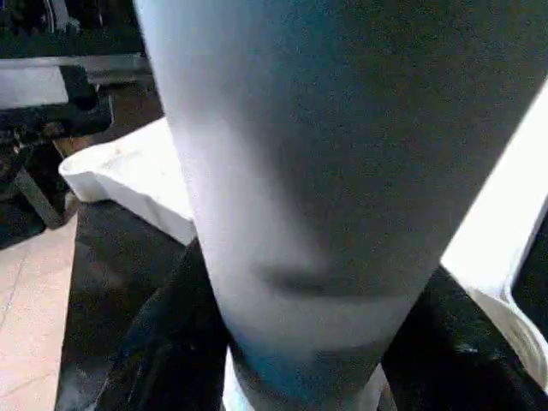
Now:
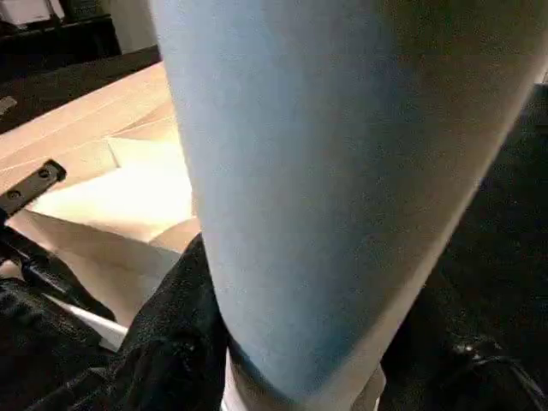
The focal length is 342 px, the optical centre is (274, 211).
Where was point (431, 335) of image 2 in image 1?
on the gripper
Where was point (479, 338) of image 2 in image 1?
on the gripper
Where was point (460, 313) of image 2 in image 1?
on the gripper
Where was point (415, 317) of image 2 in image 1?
on the gripper
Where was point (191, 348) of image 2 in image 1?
on the gripper
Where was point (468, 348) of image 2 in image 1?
on the gripper
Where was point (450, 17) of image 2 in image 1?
on the gripper
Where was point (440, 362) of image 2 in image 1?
on the gripper
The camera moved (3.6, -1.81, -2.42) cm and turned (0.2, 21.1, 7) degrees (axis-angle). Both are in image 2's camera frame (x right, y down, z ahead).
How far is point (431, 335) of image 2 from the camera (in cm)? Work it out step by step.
Match in image 1: it moves with the camera, so can't triangulate
Depth by eye ≈ 7.3 cm
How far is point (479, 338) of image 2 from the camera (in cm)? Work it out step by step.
Match in image 1: it moves with the camera, so can't triangulate
Depth by eye ≈ 6.8 cm
